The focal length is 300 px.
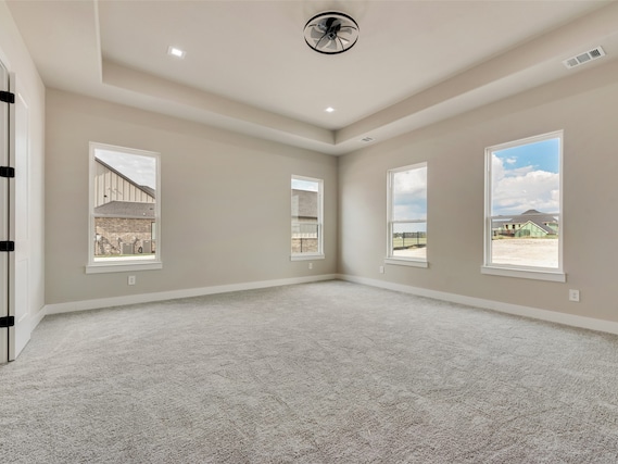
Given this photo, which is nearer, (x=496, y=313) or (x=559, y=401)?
(x=559, y=401)

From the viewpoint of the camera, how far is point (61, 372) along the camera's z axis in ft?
7.46

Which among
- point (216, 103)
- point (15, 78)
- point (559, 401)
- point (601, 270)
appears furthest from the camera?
point (216, 103)

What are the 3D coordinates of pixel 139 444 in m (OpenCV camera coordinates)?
(-0.82, 1.03, 1.48)

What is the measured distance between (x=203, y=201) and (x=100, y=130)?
163 centimetres

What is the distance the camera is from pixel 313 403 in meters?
1.82

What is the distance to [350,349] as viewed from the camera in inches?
105

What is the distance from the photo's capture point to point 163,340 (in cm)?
292

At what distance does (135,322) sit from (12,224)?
1560mm

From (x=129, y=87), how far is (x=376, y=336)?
13.7ft

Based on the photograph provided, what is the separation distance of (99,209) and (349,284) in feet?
14.3

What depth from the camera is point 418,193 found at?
16.9 feet

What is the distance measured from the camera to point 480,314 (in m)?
3.77

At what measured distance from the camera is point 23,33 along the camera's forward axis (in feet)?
9.18

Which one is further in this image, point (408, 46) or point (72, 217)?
point (72, 217)

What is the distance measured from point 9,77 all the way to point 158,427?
292cm

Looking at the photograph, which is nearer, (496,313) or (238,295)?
(496,313)

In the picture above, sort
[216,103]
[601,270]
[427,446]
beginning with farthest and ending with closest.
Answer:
[216,103]
[601,270]
[427,446]

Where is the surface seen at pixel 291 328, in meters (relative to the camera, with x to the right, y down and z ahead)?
(-0.18, 1.05, 3.27)

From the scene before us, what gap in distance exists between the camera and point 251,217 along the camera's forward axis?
5.51 metres

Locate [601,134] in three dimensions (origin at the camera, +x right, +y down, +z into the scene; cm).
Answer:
(314, -105, 312)

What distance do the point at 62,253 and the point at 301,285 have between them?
12.1 ft

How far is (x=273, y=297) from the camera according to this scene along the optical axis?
4815mm
